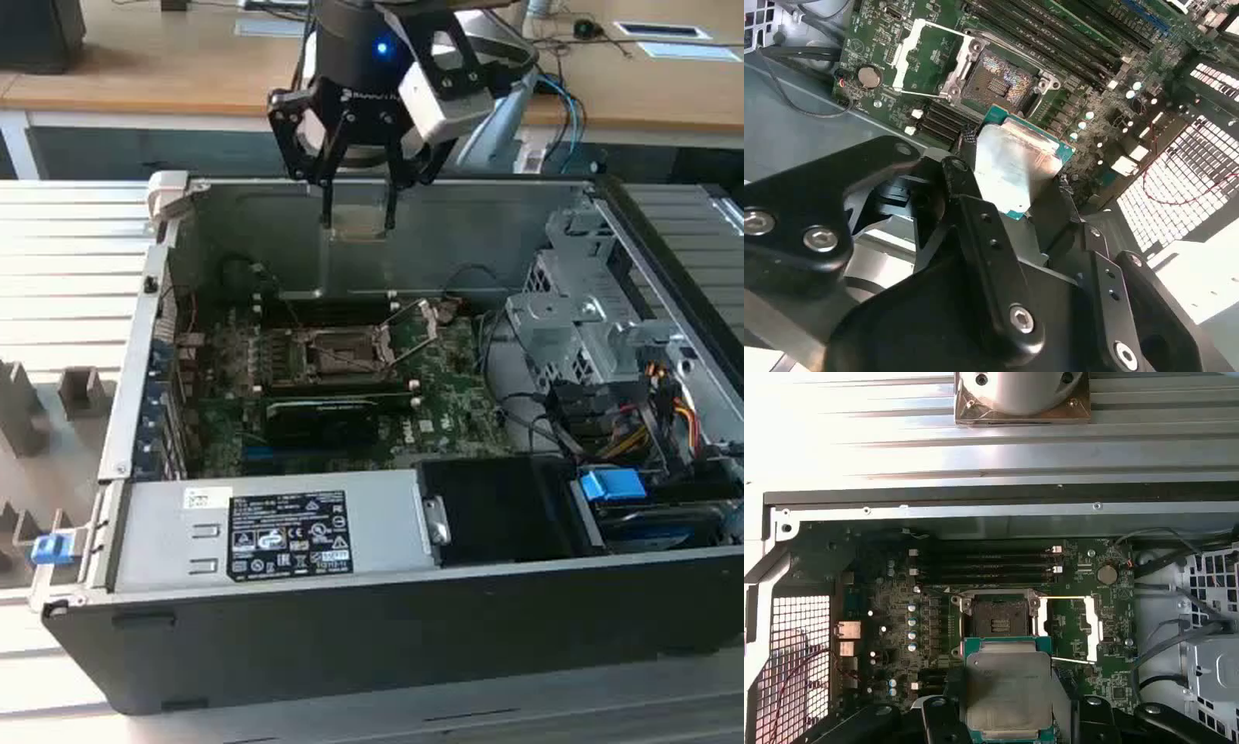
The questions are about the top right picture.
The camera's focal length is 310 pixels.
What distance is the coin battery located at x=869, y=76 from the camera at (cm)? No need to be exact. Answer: Maybe 29 centimeters.
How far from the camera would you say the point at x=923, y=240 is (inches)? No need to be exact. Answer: 4 inches.
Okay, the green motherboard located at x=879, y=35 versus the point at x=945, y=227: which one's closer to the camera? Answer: The nearer one is the point at x=945, y=227.
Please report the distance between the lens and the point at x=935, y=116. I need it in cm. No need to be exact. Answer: It's about 31 centimeters away.
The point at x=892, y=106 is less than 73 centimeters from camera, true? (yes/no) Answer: Yes
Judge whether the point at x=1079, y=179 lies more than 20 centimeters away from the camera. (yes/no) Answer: Yes
